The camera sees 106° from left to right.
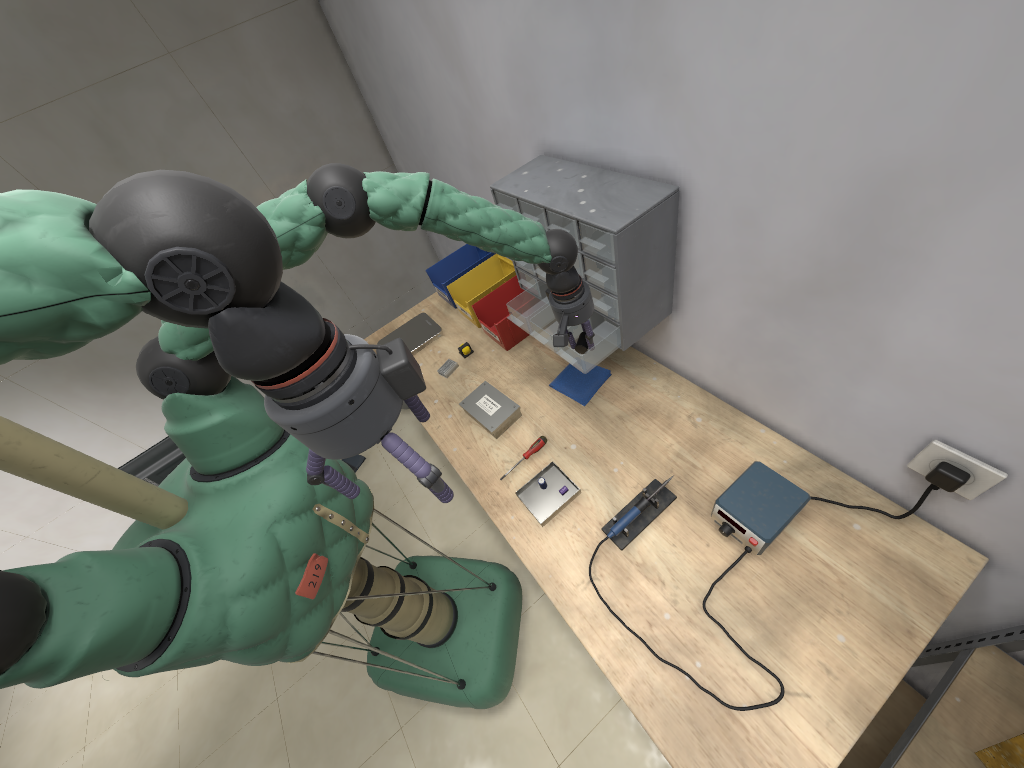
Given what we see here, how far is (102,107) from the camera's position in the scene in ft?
4.17

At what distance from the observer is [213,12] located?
1.30 m

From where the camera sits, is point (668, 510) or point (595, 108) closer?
point (595, 108)

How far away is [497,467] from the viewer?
1007 mm

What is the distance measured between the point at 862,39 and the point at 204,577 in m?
1.03

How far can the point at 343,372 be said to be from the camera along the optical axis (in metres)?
0.26

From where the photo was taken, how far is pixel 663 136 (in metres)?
0.66

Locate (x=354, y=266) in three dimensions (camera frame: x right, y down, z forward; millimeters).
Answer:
(-814, -607, 1998)

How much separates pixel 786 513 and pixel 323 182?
0.92 meters

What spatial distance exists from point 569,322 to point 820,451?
59.4cm

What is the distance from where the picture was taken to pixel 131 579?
0.49 meters

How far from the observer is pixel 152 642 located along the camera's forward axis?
0.50m

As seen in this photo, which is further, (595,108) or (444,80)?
(444,80)

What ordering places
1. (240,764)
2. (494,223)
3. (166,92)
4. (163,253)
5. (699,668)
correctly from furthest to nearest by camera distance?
(240,764) > (166,92) > (699,668) > (494,223) > (163,253)

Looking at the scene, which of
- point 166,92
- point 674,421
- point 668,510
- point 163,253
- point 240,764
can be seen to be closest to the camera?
point 163,253

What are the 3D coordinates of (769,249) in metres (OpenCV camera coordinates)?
(0.421, -0.220, 0.632)

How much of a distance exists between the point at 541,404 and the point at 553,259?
1.702 feet

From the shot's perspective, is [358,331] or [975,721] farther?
[358,331]

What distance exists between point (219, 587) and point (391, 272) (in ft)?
6.03

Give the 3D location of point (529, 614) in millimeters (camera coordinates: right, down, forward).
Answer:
(67, 888, 1489)

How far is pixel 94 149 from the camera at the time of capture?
1.31 m

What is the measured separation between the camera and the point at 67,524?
185.2 centimetres

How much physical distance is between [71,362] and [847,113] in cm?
244.1
